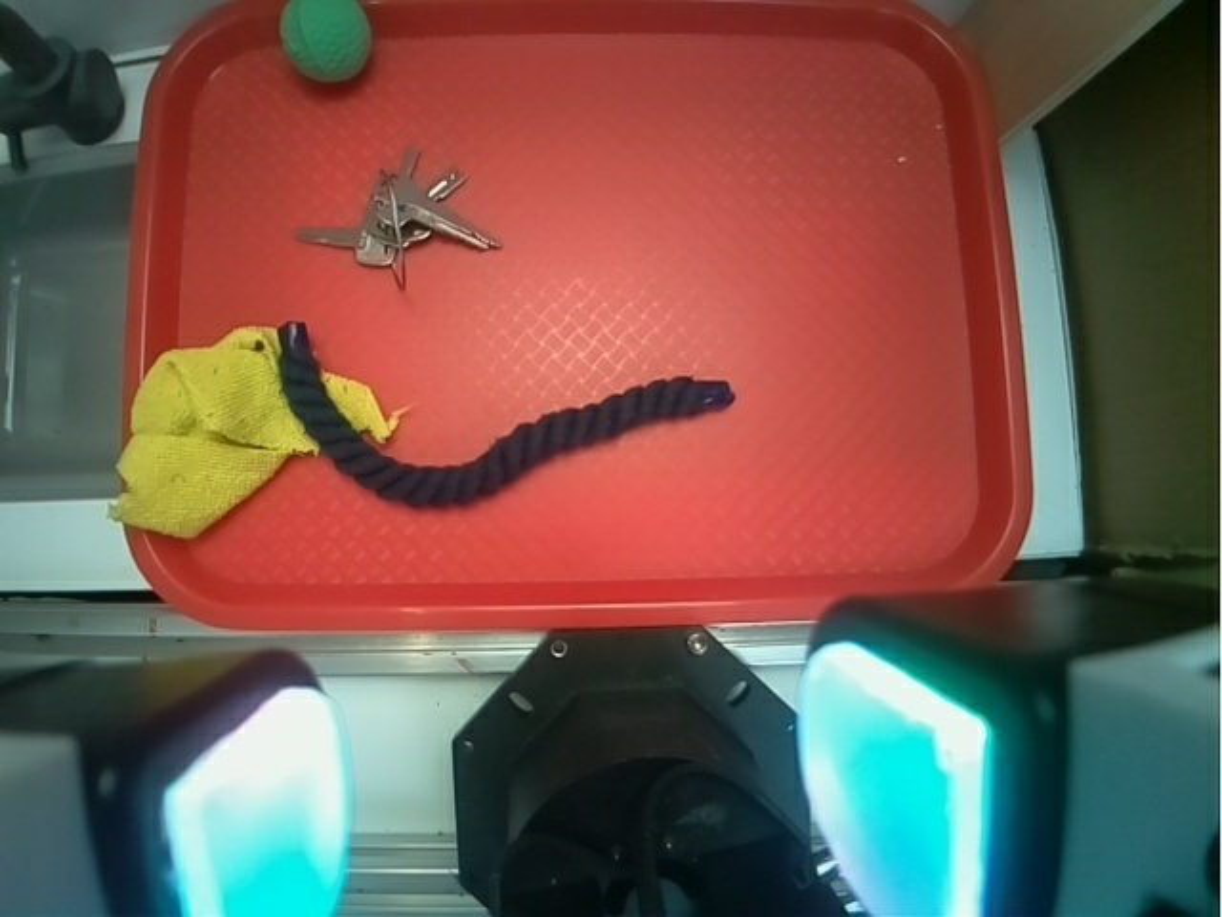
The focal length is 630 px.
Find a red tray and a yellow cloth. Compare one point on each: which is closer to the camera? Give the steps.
Red tray: pixel (739, 191), depth: about 29.9 cm
Yellow cloth: pixel (214, 425), depth: about 26.0 cm
Comparison: 26.0 < 29.9
Closer: yellow cloth
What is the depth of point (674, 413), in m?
0.290
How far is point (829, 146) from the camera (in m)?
0.302
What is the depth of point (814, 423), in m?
0.293
